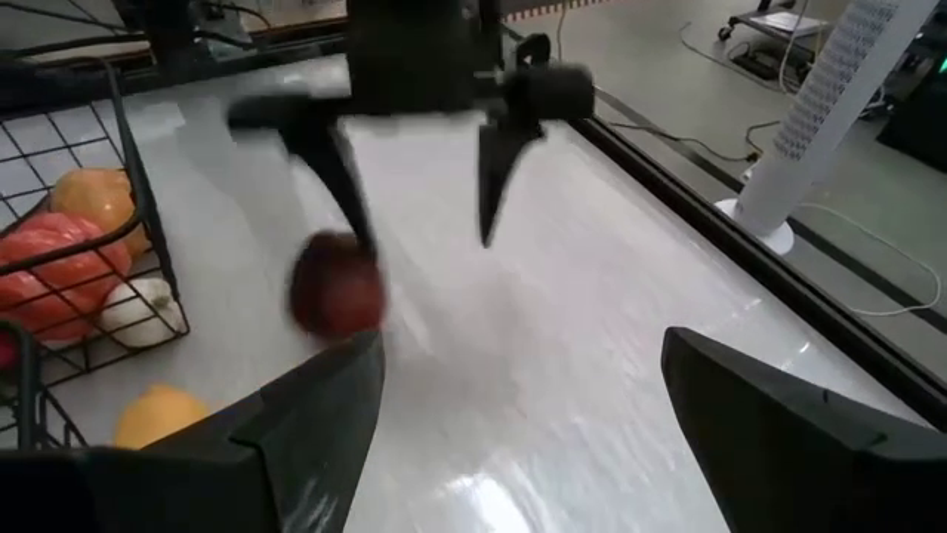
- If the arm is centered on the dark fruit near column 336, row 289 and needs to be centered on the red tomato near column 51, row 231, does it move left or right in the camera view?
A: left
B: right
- A
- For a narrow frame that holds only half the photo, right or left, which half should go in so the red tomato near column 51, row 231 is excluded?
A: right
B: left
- A
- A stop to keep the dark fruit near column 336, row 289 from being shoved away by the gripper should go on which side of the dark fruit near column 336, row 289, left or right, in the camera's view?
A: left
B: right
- A
